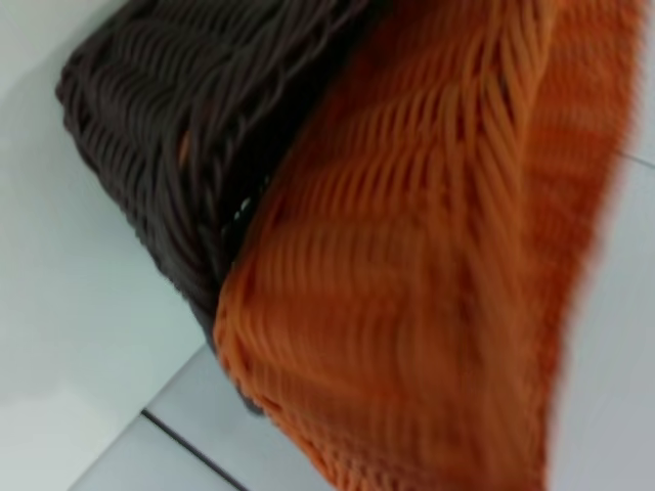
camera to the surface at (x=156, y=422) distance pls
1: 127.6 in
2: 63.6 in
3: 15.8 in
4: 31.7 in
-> 3
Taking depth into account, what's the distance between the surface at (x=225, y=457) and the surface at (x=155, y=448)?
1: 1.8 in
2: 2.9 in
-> 1
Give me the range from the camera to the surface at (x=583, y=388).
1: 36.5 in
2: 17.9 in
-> 2
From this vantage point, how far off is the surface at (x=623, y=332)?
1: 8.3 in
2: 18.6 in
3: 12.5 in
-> 2
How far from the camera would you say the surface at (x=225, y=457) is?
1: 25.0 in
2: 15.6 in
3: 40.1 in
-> 2
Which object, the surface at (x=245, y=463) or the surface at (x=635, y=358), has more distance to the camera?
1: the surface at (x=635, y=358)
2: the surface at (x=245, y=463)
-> 1
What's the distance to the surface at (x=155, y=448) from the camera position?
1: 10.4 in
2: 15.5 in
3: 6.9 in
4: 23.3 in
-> 2
